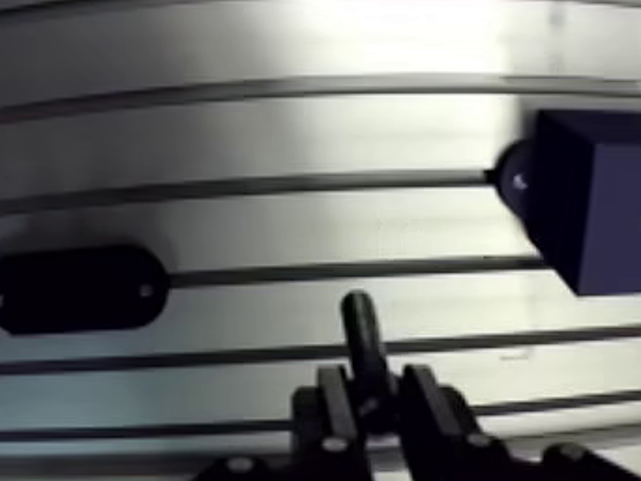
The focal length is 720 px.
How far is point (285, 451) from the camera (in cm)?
44.1
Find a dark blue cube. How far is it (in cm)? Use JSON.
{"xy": [628, 199], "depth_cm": 28.6}
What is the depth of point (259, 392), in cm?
42.0
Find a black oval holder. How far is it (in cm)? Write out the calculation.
Location: (74, 289)
Opposite edges: (73, 248), (78, 332)
Size in pixels = sqrt((78 - 73)**2 + (332 - 248)**2) = 84 px
Physical size ~ 4.5 cm
Depth = focal length * physical size / size in pixels = 720 * 4.5 / 84 = 38.6 cm
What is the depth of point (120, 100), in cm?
34.2
